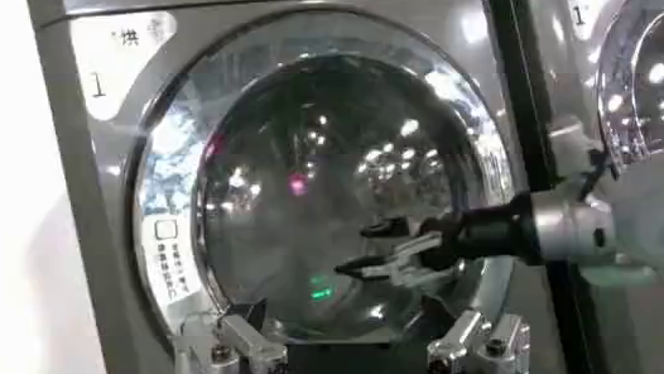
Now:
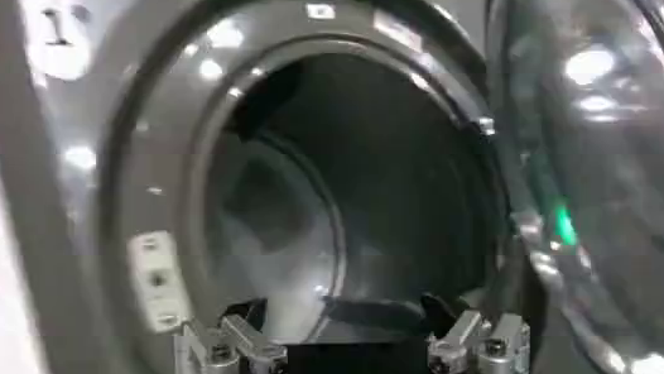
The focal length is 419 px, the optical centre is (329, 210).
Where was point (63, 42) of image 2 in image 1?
[102, 94]
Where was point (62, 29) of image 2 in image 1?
[100, 86]
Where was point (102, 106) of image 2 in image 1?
[128, 136]
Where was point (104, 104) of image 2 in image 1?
[129, 134]
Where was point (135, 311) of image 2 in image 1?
[147, 276]
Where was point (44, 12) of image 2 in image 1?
[91, 73]
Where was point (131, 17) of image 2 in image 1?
[149, 68]
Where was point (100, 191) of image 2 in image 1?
[126, 195]
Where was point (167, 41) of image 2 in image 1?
[173, 84]
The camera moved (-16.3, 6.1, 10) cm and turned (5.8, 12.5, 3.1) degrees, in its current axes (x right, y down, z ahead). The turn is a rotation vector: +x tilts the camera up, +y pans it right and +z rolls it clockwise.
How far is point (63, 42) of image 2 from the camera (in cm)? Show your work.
In image 1: (102, 94)
Lens distortion: small
With the camera's turn undone = (102, 94) rotated by (-5.8, -12.5, -3.1) degrees = (-33, 140)
Parallax in y = 140 − 42 = 98 px
Pixels from centre = 140 − 210 = -70 px
Depth = (focal length × move down − pixels from centre × move ahead) / parallax = (419 × 6.1 − (-70) × 10) / 98 = (2555.9 − (-700)) / 98 = 3255.9 / 98 = 33.2 cm
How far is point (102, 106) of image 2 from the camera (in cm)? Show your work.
In image 1: (128, 136)
Lens distortion: small
With the camera's turn undone = (128, 136) rotated by (-5.8, -12.5, -3.1) degrees = (0, 187)
Parallax in x = 0 − 102 = -102 px
Pixels from centre = 0 − 329 = -329 px
Depth = (focal length × move right − pixels from centre × move ahead) / parallax = (419 × (-16.3) − (-329) × 10) / (-102) = (-6829.7 − (-3290)) / (-102) = -3539.7 / (-102) = 34.7 cm
